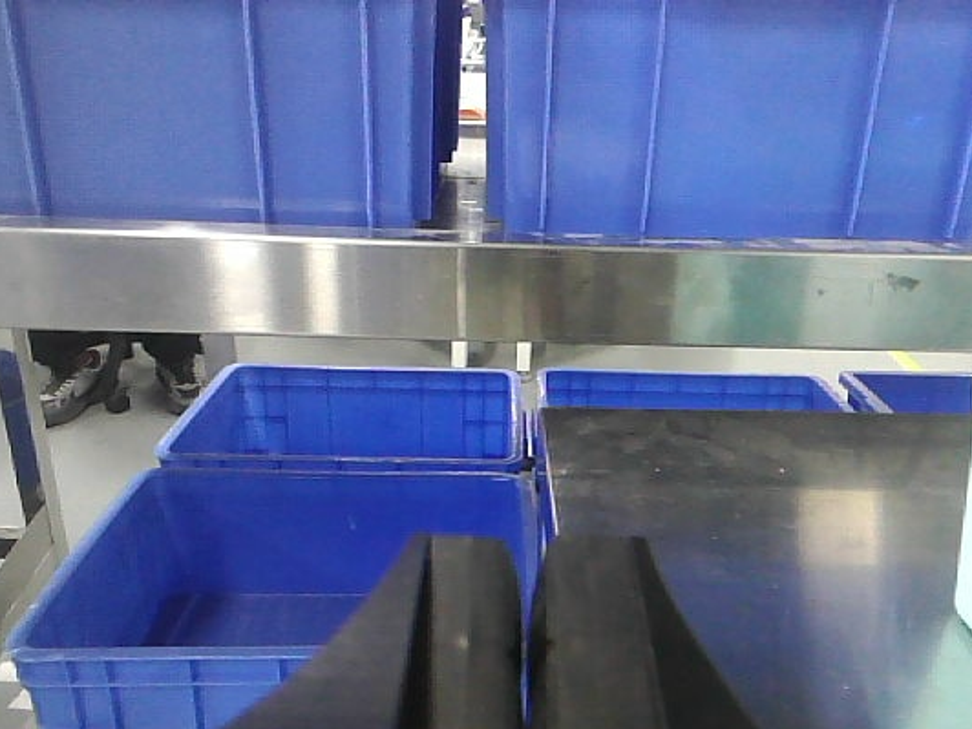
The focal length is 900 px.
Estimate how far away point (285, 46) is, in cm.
53.7
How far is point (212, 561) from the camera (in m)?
1.149
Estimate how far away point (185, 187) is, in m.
0.565
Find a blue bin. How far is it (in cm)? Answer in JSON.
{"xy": [214, 580], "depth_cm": 115.9}
